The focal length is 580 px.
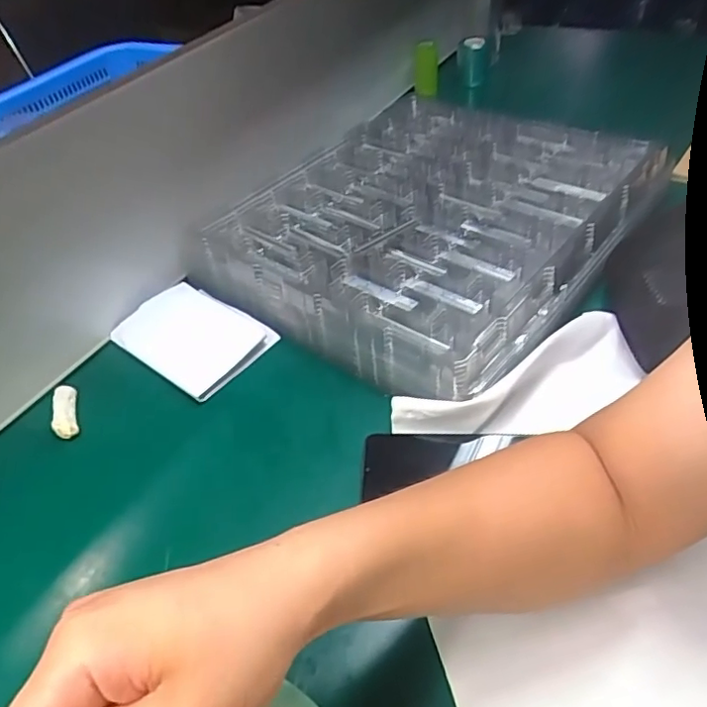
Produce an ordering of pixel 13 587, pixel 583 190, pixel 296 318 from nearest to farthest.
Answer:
pixel 13 587 < pixel 296 318 < pixel 583 190

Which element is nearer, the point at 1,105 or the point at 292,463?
the point at 292,463

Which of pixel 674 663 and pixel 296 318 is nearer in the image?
pixel 674 663

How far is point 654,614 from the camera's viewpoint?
1.232ft

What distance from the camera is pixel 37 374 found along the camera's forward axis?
633 millimetres

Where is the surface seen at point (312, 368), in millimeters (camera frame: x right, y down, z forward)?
(-40, 15, 563)

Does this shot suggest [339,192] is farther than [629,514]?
Yes

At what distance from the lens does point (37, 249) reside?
1.845 ft

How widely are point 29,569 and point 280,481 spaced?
20.5cm

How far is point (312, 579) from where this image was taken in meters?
0.242

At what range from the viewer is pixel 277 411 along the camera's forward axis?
0.531m

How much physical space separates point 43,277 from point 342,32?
51.6cm

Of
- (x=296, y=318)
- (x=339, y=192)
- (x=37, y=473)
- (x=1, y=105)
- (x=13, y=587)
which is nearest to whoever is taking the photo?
(x=13, y=587)

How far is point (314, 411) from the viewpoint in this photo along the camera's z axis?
20.84 inches

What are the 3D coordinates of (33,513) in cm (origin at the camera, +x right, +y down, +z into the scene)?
(-26.7, 13.3, 48.6)

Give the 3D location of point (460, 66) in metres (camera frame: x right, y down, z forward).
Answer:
(0.191, -0.510, 1.039)

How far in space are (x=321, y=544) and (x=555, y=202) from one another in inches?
20.14

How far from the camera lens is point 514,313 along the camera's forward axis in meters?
0.512

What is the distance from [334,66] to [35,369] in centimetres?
56.2

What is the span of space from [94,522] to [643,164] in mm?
661

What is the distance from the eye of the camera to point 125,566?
0.462 metres

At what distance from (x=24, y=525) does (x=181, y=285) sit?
293 mm

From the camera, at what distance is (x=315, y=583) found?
0.242 m
